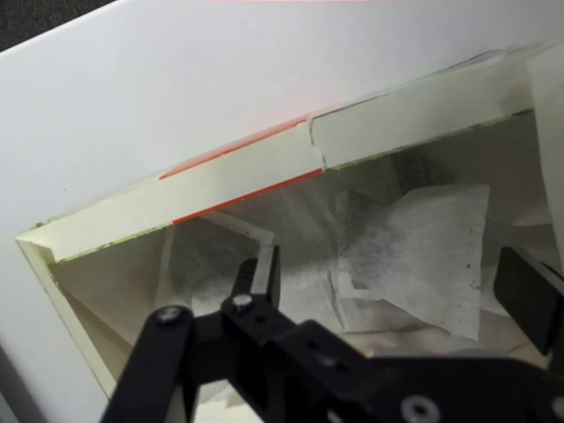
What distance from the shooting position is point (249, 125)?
297mm

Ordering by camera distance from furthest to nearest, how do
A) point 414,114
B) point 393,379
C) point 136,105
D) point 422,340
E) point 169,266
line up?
point 136,105 → point 169,266 → point 422,340 → point 414,114 → point 393,379

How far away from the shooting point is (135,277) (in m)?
0.255

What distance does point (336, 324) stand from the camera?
0.229 metres

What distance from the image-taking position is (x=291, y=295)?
9.19 inches

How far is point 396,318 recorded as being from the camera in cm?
21.6

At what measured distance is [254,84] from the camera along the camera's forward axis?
28.6 cm

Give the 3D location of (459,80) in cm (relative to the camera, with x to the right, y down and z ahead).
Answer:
(5.8, -4.3, 13.7)

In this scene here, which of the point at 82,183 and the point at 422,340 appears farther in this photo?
the point at 82,183

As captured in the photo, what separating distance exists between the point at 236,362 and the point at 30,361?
1.341 ft

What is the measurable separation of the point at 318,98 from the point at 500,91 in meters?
0.156

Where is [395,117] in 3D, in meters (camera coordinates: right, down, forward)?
(0.039, -0.032, 0.146)

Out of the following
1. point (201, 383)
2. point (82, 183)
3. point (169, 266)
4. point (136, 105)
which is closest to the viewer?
point (201, 383)

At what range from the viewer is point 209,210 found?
17.7cm

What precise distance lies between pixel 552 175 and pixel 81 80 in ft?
1.009

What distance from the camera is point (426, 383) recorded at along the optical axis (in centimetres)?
8.5

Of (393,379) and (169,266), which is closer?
(393,379)

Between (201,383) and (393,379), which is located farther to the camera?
(201,383)

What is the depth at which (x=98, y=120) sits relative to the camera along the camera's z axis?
32.7 centimetres

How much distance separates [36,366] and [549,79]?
0.487 m

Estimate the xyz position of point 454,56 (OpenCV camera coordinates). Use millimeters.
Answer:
(103, -93, 249)

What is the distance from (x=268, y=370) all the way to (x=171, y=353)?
23 mm

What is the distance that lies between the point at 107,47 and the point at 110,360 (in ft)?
0.681
